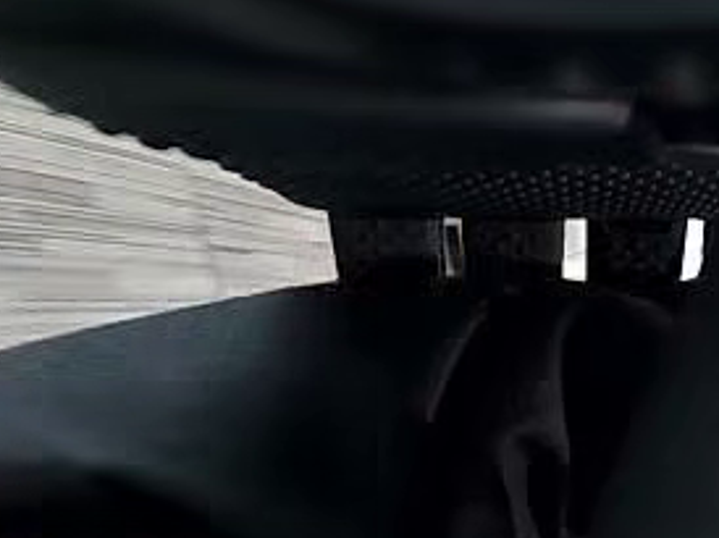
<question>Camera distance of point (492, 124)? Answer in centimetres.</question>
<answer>I'd say 6.4 centimetres.</answer>
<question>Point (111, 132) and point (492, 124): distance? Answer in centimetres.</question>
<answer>3.2 centimetres or so.</answer>
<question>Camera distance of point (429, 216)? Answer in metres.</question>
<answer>It's 0.092 metres away.</answer>
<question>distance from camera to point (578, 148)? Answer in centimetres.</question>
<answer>The camera is 6.7 centimetres from point (578, 148).</answer>
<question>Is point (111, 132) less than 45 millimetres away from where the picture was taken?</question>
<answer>No.</answer>
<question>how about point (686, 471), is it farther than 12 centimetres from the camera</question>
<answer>No.</answer>
